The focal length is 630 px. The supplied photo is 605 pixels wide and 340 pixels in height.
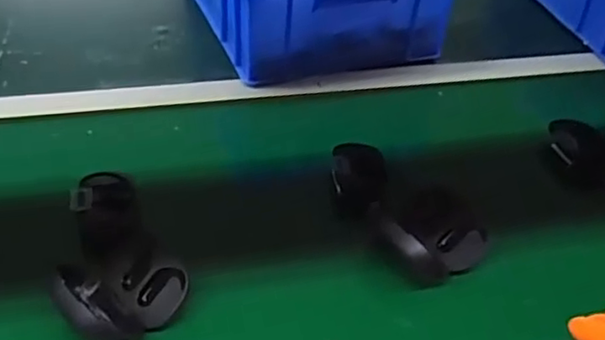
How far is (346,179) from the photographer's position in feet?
2.118

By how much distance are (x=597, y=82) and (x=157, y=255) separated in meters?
0.675

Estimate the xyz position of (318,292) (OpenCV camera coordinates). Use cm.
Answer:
(1.5, 11.7, 62.4)

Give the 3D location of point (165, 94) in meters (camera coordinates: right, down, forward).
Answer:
(-0.167, -0.093, 0.763)

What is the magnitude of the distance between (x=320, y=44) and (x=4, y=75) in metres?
0.397

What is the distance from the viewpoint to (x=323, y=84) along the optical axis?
2.678ft

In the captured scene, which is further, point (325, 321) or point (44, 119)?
point (44, 119)

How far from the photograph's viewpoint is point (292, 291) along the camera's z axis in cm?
62.8

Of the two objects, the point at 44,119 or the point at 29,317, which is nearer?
the point at 29,317

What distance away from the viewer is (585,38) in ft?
3.039

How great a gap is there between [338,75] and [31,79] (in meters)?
0.389

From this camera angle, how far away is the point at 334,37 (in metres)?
0.793

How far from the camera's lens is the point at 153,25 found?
88.8 centimetres

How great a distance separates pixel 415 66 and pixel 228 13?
268mm

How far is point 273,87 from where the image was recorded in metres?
0.796

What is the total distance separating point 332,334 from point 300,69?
338 millimetres

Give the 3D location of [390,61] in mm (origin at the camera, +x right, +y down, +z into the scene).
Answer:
(118, -146, 849)

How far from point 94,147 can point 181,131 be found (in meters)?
0.098

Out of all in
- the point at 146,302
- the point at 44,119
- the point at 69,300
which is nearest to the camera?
the point at 69,300

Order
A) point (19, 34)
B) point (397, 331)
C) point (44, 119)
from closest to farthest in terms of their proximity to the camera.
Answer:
point (397, 331) < point (44, 119) < point (19, 34)

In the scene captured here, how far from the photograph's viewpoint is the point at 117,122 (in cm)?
73.6

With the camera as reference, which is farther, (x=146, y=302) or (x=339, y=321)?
(x=339, y=321)

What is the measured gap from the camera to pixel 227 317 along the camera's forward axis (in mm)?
620
